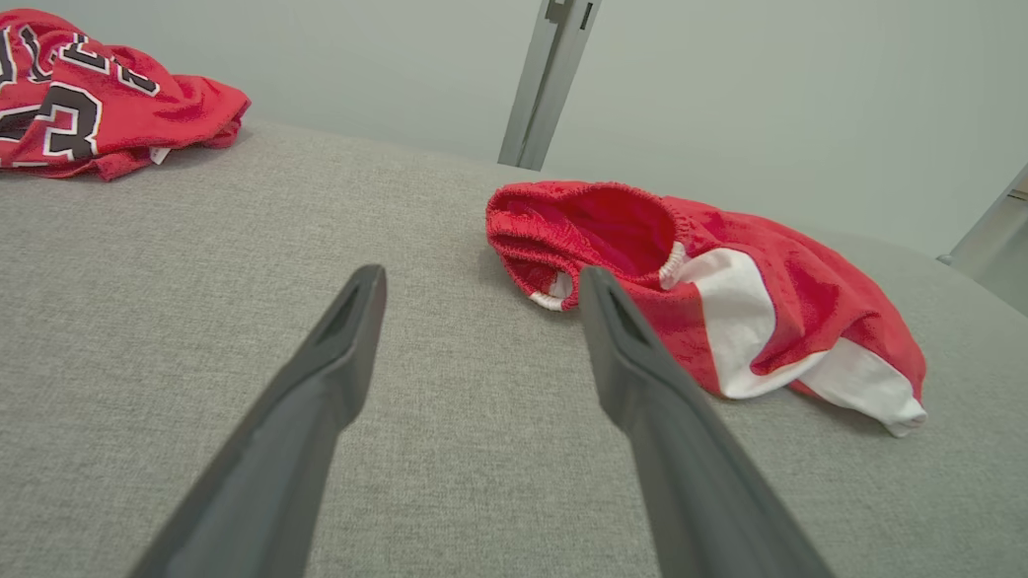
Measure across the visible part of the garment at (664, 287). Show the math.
Real span ≈ 25.7 cm
Endpoints: (494, 246), (921, 351)
Apparent span = sqrt((921 - 494)^2 + (351 - 246)^2) = 440 px
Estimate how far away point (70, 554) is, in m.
0.14
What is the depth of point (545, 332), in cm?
26.4
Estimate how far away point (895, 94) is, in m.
0.77
